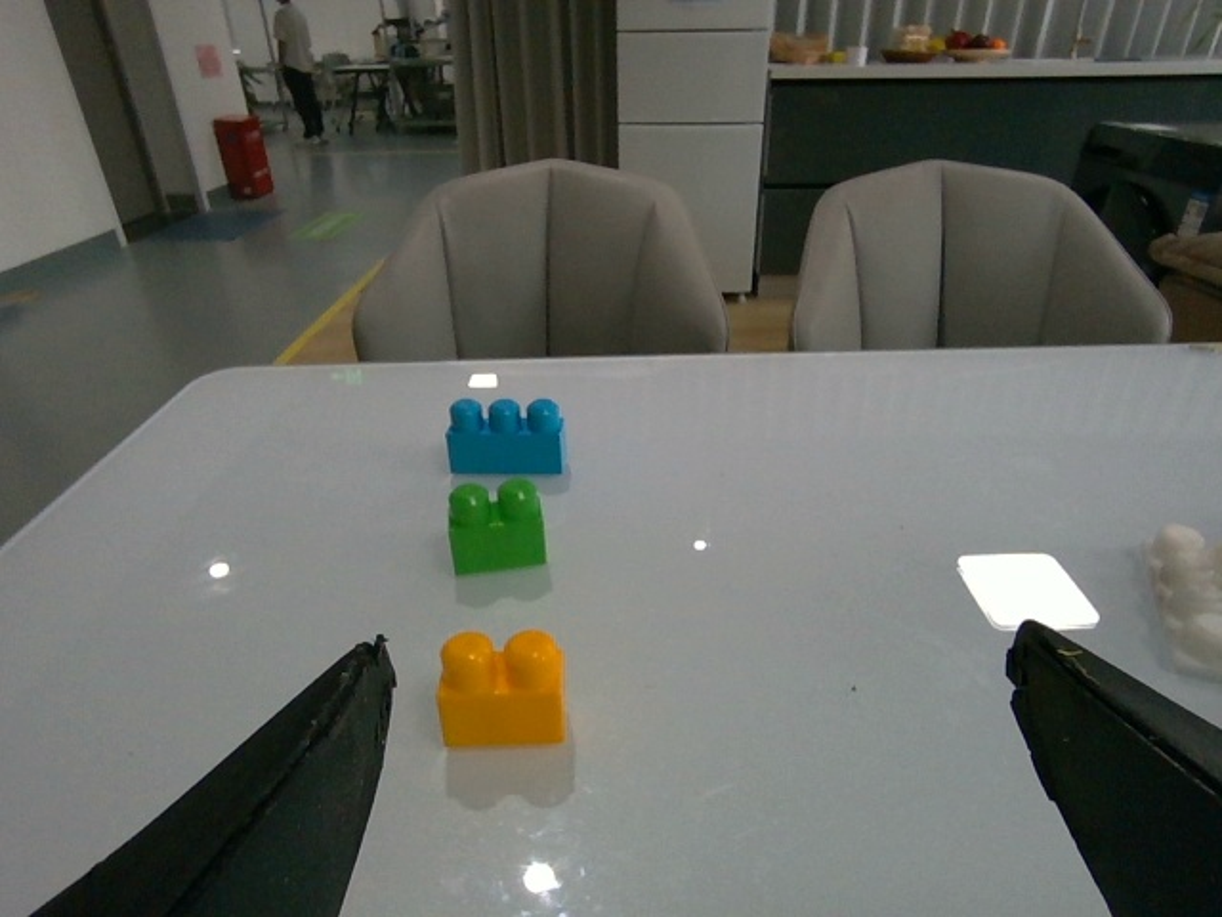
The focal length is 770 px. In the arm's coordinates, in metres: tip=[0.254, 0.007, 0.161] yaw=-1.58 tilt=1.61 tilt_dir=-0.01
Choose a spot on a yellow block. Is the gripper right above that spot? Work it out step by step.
Yellow block: pixel (501, 690)
Going straight down, the gripper lands: below the image
Gap right in the image ≈ -0.055 m
Gap up in the image ≈ 0.204 m
Image right, in the arm's axes = (cos(yaw), sin(yaw)) = (cos(-1.58), sin(-1.58)) = (-0.009, -1.000)
Image up, in the arm's axes = (-sin(yaw), cos(yaw)) = (1.000, -0.009)
Move = gap right * image right + gap up * image up = -0.055 * (-0.009, -1.000) + 0.204 * (1.000, -0.009) = (0.204, 0.053) m
Goal = tip + move = (0.254, 0.007) + (0.204, 0.053) = (0.458, 0.060) m
Length of the move = sqrt(0.204^2 + 0.053^2) = 0.211 m
Lined up (within 0.02 m)? 0.211 >= 0.02, so no
